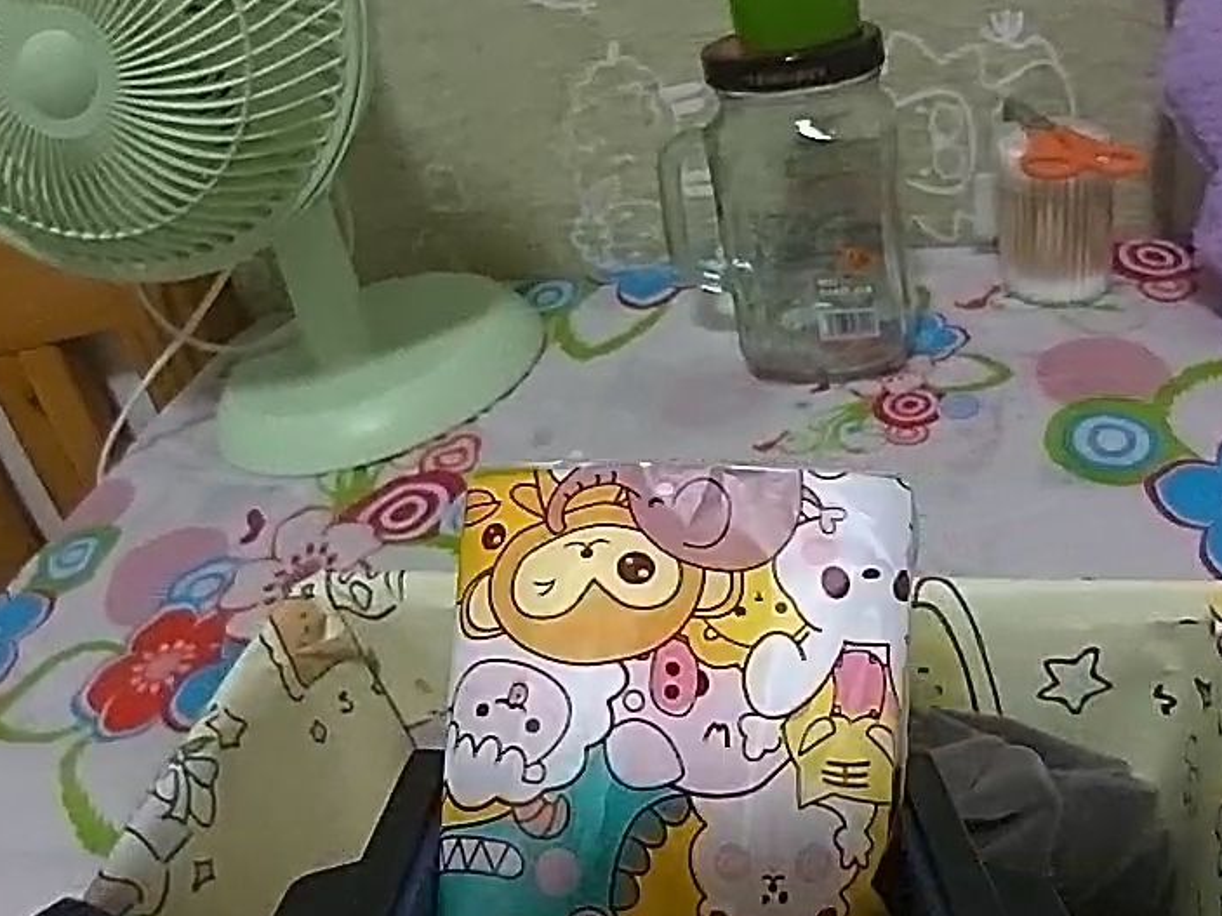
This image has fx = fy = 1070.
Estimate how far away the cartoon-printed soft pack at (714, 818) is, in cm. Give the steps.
Physical size ≈ 4.3 cm
Edges: (445, 800), (888, 830)
Size in the image = sqrt((888 - 445)^2 + (830 - 800)^2) = 444 px
Depth = focal length * physical size / size in the image = 1070 * 4.3 / 444 = 10.4 cm
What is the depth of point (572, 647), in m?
0.11
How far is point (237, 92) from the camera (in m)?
0.34
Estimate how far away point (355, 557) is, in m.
0.40
